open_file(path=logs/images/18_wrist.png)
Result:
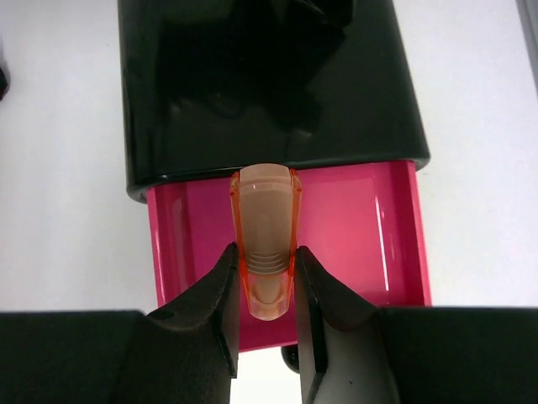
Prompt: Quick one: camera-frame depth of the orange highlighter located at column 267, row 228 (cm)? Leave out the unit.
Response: 12.2

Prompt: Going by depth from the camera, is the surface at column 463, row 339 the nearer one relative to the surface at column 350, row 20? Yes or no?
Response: yes

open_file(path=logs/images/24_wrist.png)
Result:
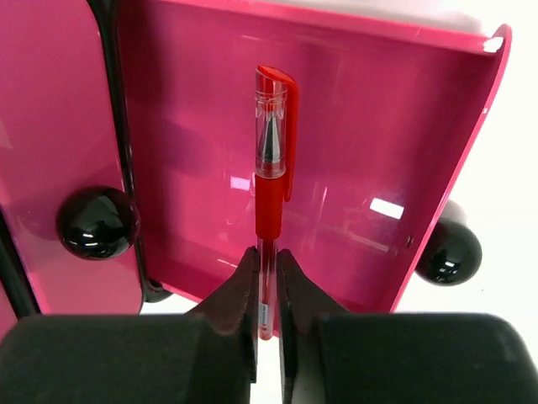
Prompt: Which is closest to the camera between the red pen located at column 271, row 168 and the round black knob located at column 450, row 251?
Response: red pen

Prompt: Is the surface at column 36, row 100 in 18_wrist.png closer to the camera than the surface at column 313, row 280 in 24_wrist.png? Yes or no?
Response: no

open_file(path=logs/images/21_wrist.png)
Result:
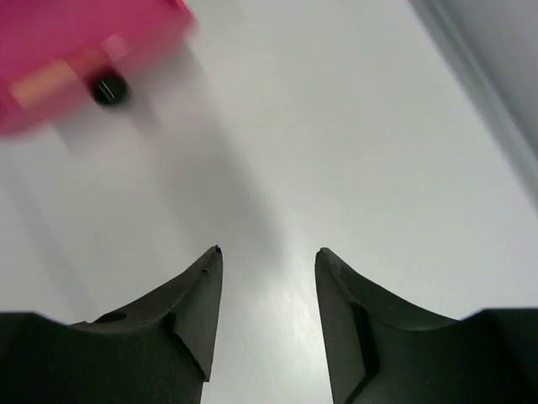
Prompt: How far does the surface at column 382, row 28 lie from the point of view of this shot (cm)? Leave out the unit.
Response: 40.9

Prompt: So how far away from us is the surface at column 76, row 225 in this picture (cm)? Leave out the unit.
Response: 37.0

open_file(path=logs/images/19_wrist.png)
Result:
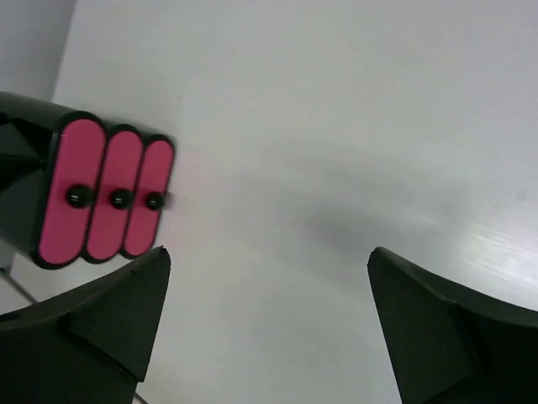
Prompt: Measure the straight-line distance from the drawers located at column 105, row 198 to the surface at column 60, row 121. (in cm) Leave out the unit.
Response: 10.2

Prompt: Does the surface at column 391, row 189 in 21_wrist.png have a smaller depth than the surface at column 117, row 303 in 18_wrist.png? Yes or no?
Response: no

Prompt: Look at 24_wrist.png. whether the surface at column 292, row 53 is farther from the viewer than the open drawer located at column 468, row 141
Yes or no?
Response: yes

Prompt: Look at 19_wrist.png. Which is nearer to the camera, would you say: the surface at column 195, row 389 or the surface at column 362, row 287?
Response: surface at column 362, row 287

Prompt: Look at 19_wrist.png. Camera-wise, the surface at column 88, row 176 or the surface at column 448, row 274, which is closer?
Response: surface at column 448, row 274

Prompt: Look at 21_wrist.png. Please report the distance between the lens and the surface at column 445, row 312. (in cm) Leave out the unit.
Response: 38.5

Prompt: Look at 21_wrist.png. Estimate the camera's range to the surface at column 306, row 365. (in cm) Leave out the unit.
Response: 37.7

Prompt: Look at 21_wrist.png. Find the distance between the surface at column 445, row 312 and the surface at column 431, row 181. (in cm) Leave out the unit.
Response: 15.5

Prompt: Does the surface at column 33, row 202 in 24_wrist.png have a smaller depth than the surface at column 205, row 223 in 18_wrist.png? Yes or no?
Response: yes

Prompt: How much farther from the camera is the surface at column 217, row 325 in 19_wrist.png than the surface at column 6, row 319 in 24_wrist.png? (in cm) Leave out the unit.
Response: 34.2

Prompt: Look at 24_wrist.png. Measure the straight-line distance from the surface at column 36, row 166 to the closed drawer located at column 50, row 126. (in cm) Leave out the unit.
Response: 1.5

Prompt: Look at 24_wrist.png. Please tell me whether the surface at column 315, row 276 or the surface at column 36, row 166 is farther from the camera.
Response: surface at column 315, row 276

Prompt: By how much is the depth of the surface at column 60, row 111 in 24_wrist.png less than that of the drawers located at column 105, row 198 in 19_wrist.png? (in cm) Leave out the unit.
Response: 30.0

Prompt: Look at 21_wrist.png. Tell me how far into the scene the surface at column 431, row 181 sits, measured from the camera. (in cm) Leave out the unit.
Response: 39.7

